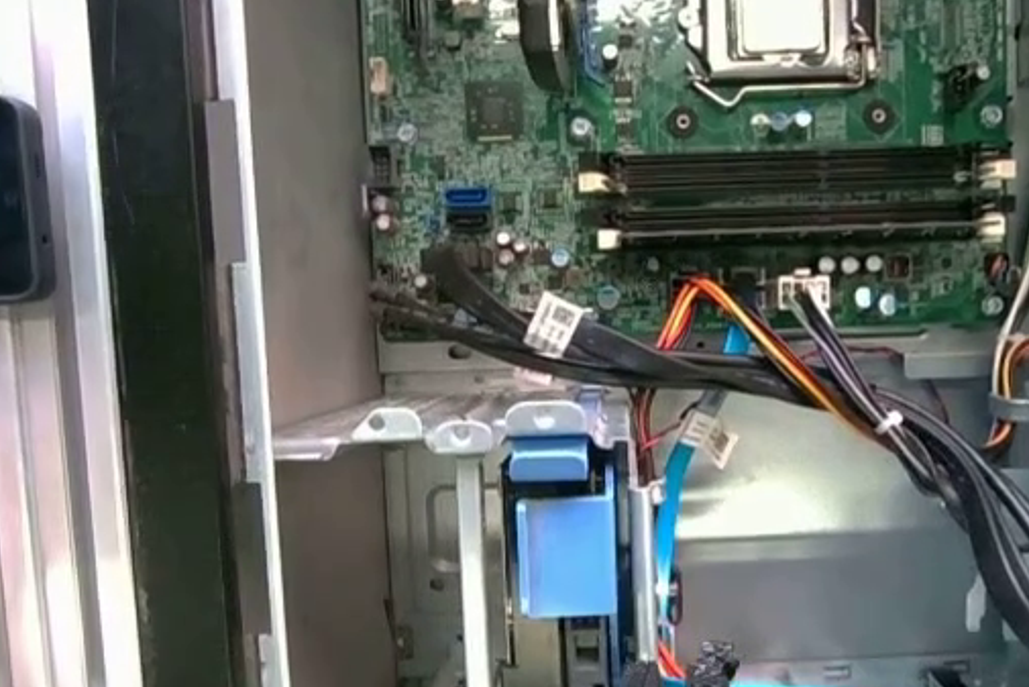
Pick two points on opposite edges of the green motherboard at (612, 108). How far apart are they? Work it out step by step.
Physical size ≈ 24.3 cm
Edge pixels: (367, 108), (1007, 108)
Apparent size = 1007 − 367 = 640 px
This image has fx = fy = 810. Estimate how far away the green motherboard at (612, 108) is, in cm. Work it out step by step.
Depth = focal length × physical size ÷ apparent size = 810 × 24.3 ÷ 640 = 30.8 cm
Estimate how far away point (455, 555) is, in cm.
33.3
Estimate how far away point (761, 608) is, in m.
0.338
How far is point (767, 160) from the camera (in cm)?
30.2
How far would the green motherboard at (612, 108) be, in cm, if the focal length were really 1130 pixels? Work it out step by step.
Depth = focal length × physical size ÷ apparent size = 1130 × 24.3 ÷ 640 = 42.9 cm
